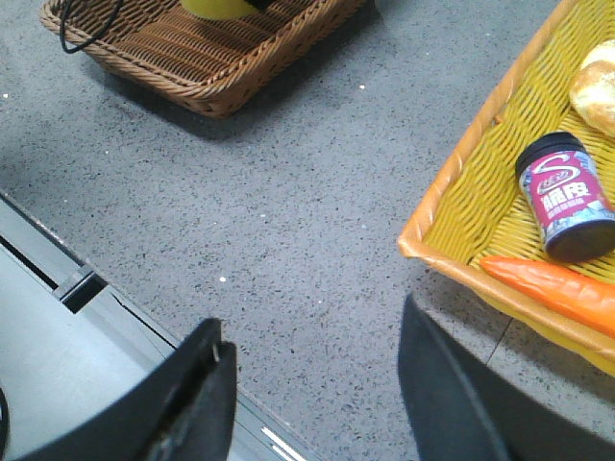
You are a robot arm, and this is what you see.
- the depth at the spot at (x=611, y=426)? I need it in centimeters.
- 6.5 centimetres.
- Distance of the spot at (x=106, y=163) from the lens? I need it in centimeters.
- 42.5 centimetres.
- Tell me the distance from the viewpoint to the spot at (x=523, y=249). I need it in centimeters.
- 32.9 centimetres.
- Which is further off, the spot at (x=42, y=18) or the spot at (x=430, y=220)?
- The spot at (x=42, y=18).
